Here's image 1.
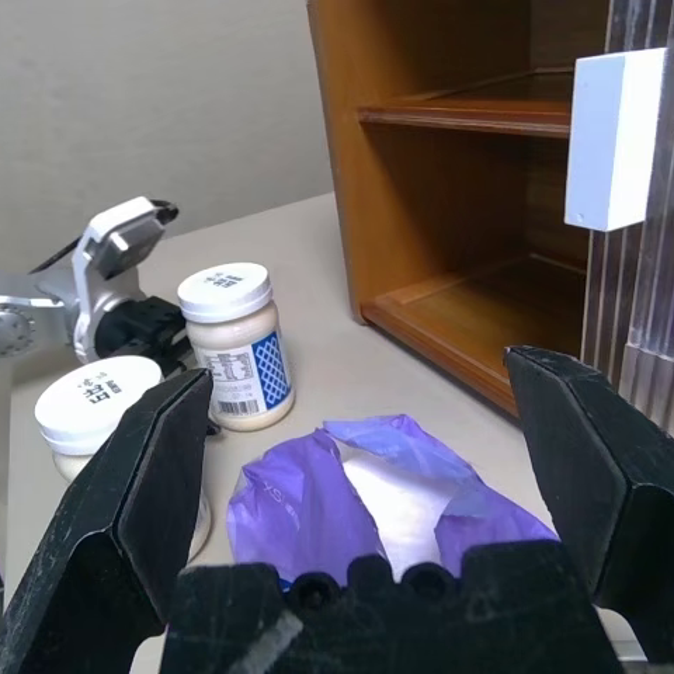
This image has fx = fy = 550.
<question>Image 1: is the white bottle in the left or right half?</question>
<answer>left</answer>
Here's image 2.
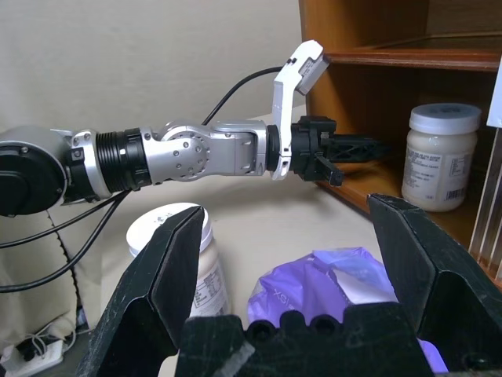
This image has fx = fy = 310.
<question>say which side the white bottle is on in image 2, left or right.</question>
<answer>right</answer>
